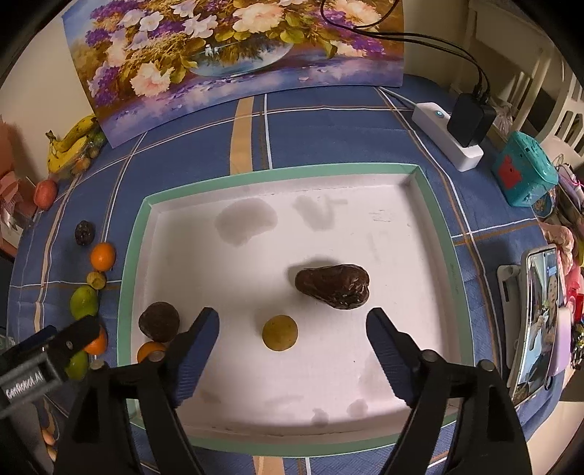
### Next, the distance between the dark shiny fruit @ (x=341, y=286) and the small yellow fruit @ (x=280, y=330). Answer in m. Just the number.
0.051

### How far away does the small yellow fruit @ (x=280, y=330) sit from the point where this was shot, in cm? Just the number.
14.6

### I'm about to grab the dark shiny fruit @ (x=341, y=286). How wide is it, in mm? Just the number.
29

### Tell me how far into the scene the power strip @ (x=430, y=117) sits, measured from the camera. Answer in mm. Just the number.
219

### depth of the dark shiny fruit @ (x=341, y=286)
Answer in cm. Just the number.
14.8

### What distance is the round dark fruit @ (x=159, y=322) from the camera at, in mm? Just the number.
149

